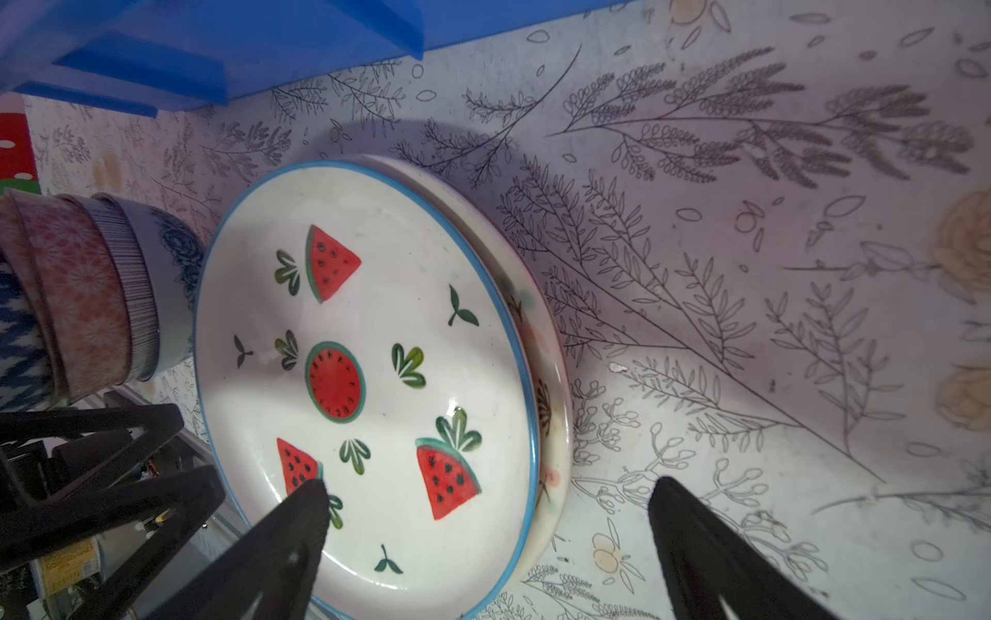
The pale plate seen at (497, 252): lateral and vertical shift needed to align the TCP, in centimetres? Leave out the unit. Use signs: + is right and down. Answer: +0.4, -4.7
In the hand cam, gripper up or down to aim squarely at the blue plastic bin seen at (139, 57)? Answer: up
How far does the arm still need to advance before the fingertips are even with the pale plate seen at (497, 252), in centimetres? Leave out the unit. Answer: 5.4
